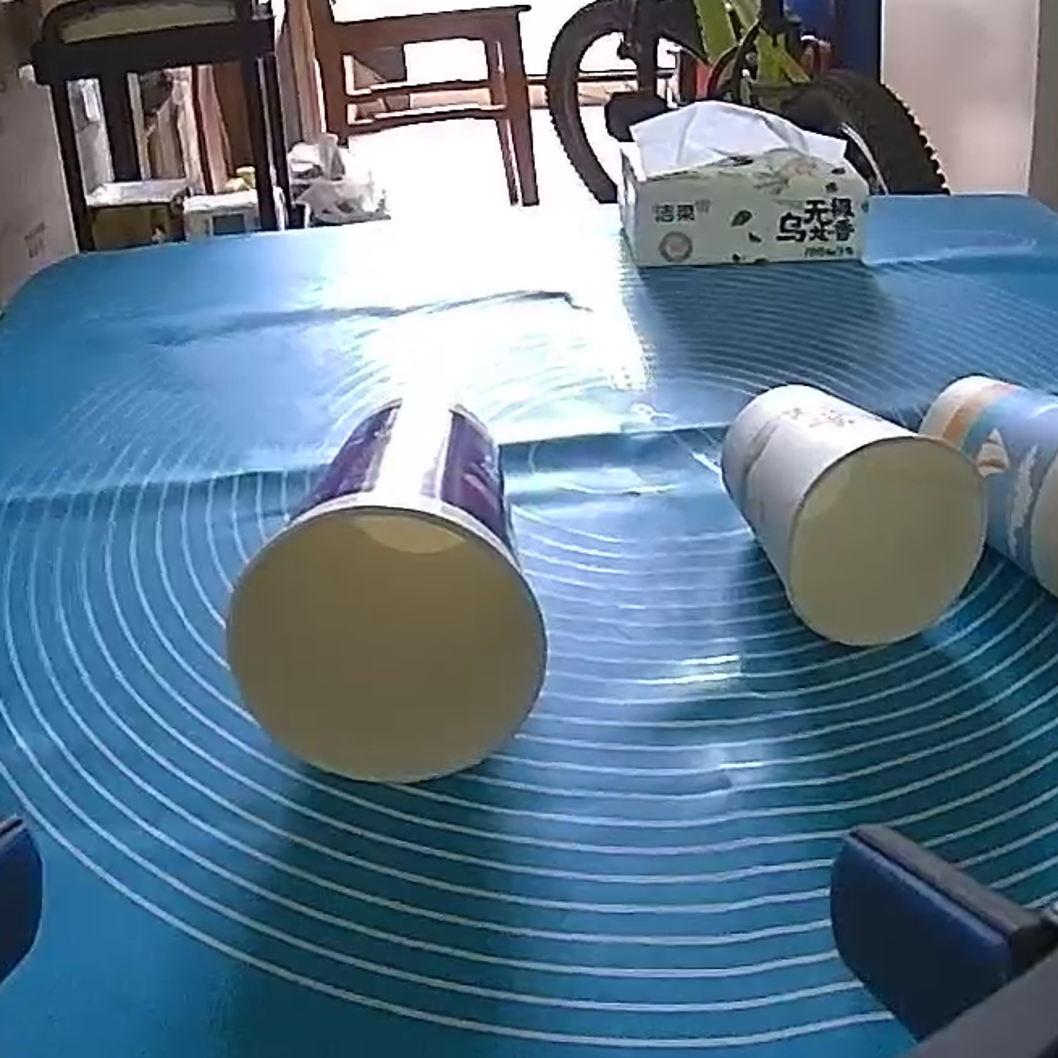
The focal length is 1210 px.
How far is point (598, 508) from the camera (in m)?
0.443
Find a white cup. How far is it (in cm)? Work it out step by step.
Pixel: (868, 519)
Edges: (801, 618), (886, 422)
Size in pixels = √((886 - 801)² + (618 - 422)²) = 214 px
Real size ≈ 6.3 cm
Depth = focal length × real size / size in pixels = 1210 × 6.3 / 214 = 35.6 cm
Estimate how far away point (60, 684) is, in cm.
37.6
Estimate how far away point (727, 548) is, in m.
0.412
